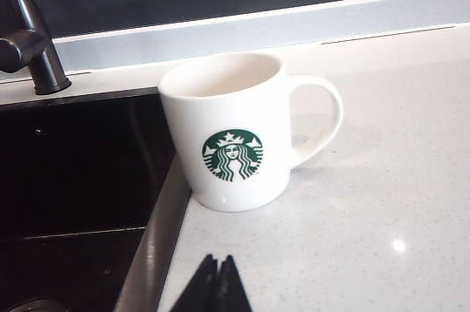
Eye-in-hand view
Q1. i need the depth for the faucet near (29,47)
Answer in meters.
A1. The faucet near (29,47) lies at roughly 0.507 meters from the camera.

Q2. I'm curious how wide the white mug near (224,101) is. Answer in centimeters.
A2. The width across the white mug near (224,101) works out to 11.9 centimeters.

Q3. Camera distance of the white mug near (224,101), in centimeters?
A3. The white mug near (224,101) is at a depth of 23.4 centimeters.

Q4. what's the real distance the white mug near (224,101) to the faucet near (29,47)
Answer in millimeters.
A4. The white mug near (224,101) and the faucet near (29,47) are 393 millimeters apart.

